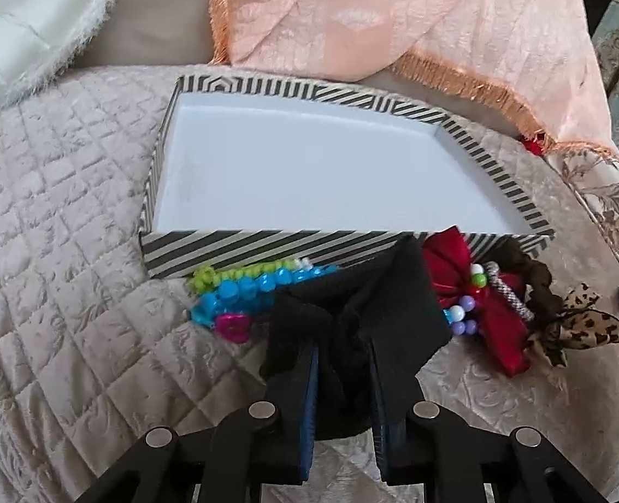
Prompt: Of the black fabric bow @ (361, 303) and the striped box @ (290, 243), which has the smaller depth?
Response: the black fabric bow

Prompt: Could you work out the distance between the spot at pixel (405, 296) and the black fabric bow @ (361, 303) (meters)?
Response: approx. 0.020 meters

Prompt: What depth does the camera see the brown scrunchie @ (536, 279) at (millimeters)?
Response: approx. 190 millimeters

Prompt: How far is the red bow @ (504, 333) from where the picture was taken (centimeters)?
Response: approx. 17.0 centimeters

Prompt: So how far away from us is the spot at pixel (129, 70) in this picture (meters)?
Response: approx. 0.393 meters

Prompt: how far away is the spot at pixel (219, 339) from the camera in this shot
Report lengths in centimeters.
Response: approx. 15.9 centimeters

